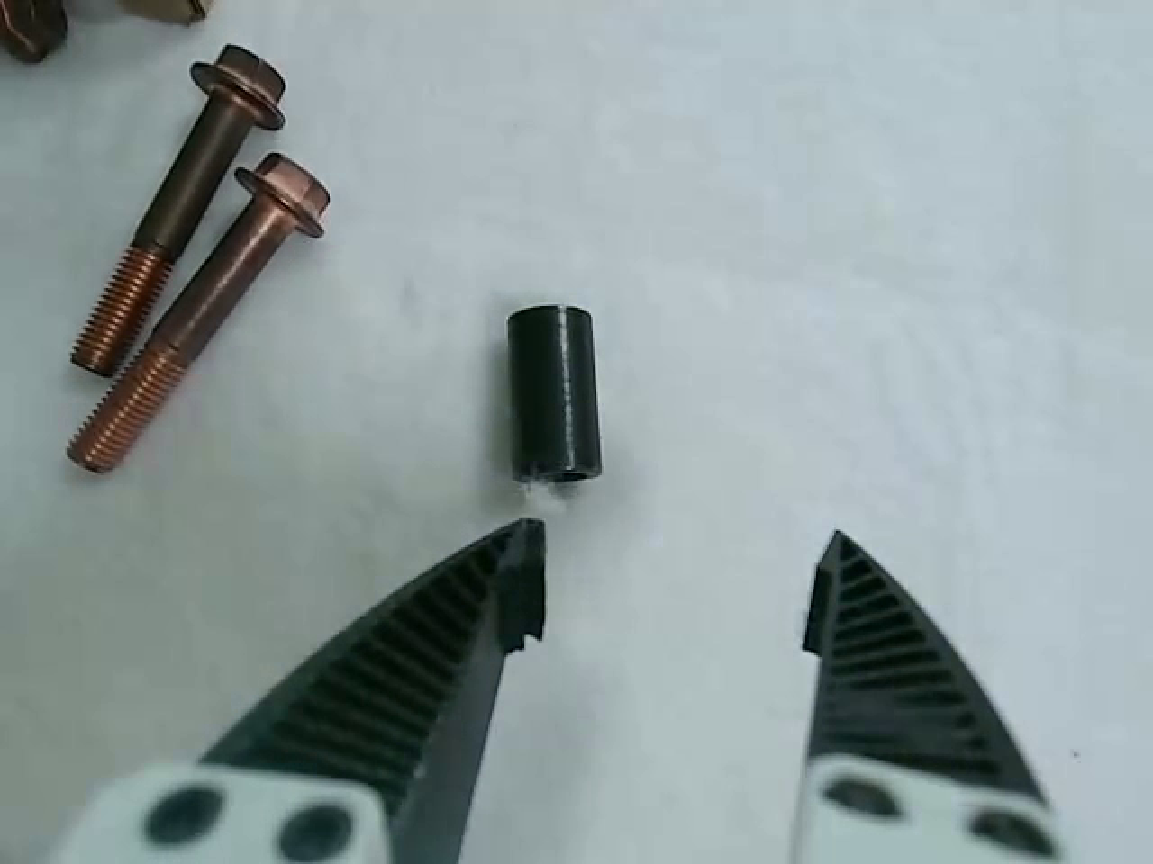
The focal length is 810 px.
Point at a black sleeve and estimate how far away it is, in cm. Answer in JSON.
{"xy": [552, 396], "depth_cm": 15.9}
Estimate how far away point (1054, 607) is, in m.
0.173
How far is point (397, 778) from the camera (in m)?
0.081
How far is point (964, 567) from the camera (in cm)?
17.4
